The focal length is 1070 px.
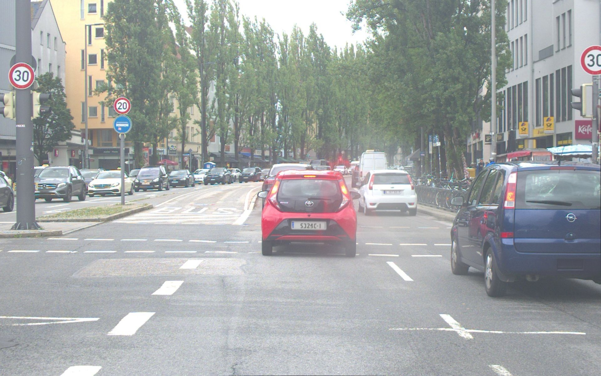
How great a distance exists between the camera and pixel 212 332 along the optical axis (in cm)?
975

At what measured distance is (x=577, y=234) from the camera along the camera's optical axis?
11.7 meters

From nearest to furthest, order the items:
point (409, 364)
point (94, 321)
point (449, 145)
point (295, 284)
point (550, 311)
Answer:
point (409, 364), point (94, 321), point (550, 311), point (295, 284), point (449, 145)

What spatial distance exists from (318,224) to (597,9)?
55110mm

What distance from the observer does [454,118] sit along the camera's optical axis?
6585cm

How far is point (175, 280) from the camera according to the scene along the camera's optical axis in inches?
547

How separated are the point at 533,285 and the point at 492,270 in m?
0.94

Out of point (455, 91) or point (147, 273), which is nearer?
point (147, 273)

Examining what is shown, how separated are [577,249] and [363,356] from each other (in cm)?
395

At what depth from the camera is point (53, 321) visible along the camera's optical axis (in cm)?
1053

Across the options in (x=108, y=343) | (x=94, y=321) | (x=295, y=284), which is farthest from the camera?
(x=295, y=284)

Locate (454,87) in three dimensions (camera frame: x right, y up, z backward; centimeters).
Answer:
(943, 578, -6463)

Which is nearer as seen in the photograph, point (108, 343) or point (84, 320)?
point (108, 343)

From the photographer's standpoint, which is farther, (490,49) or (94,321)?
(490,49)

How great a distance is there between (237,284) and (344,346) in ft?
15.8

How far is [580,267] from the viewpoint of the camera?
38.1ft

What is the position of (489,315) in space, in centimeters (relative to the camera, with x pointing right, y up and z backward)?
(197, -134, -1108)

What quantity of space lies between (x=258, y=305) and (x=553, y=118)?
212 feet

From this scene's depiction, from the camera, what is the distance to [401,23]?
220 ft

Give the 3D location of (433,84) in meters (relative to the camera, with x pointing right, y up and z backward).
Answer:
(8.46, 6.17, -67.10)

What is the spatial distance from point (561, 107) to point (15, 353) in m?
70.5

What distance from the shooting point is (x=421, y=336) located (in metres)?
9.64

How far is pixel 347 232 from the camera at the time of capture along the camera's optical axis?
57.3 feet
